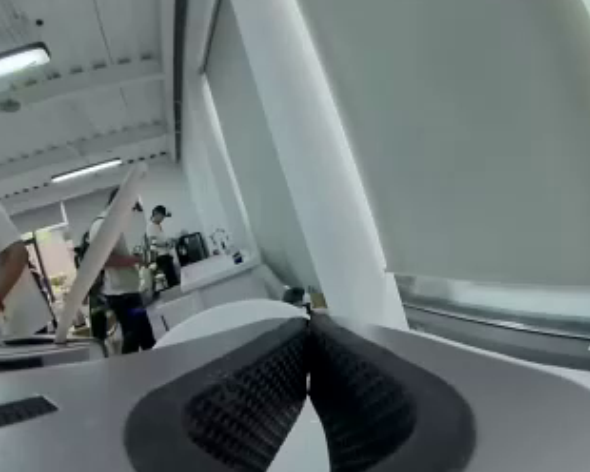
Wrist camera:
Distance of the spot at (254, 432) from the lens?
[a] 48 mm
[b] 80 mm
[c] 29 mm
b

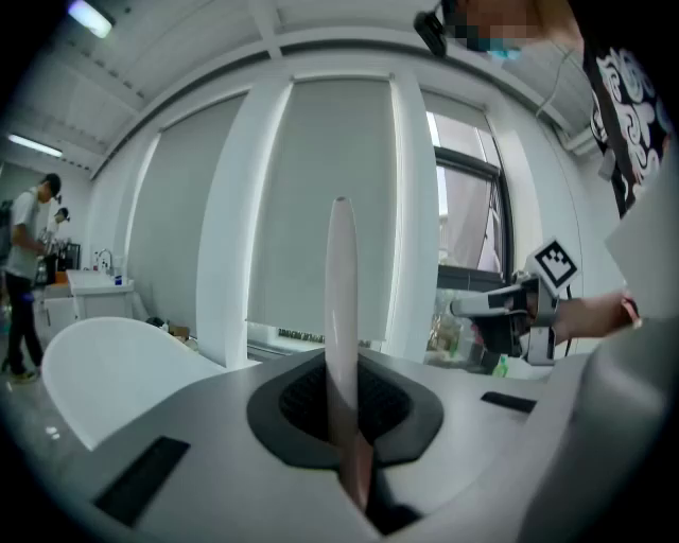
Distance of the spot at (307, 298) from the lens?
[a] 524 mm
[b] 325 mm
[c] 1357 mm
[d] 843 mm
d

